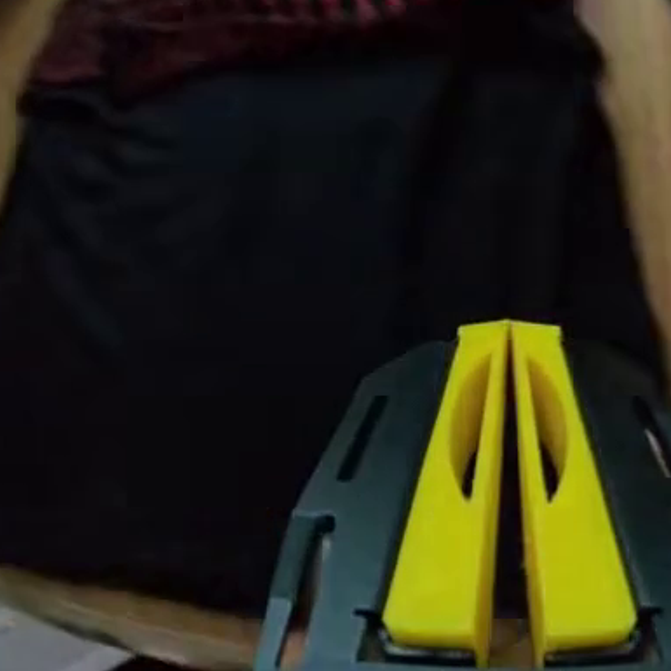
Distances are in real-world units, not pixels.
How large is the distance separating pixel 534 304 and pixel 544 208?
47 millimetres

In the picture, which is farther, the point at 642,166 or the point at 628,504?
the point at 642,166

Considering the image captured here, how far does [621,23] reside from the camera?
0.213 metres

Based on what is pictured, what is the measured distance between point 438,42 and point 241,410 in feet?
0.697

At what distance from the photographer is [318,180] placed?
24.4cm

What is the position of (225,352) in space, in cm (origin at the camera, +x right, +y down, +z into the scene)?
(-5.4, 0.8, 24.2)

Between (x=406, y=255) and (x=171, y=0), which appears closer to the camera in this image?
(x=406, y=255)

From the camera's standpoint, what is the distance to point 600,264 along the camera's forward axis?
19.5cm

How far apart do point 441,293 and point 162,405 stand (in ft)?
0.490

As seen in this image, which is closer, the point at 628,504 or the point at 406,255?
the point at 628,504

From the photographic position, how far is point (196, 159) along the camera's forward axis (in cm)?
27.0

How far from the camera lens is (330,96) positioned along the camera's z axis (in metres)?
0.251

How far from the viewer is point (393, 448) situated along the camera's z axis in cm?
8.5

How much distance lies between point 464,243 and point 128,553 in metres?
0.234

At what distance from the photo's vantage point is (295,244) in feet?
0.790

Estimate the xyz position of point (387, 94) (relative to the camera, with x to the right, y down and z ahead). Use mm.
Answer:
(20, -125, 240)

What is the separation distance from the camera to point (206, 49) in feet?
0.930

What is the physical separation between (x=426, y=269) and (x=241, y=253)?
9.4cm

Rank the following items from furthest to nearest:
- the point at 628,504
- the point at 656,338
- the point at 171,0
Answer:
the point at 171,0 → the point at 656,338 → the point at 628,504

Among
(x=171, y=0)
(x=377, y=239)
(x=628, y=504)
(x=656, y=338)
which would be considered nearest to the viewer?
(x=628, y=504)

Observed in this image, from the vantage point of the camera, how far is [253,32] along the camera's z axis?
27.4 centimetres

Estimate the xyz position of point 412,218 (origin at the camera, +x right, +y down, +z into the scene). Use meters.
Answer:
(0.034, -0.055, 0.224)

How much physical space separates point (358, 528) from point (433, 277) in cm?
15.8
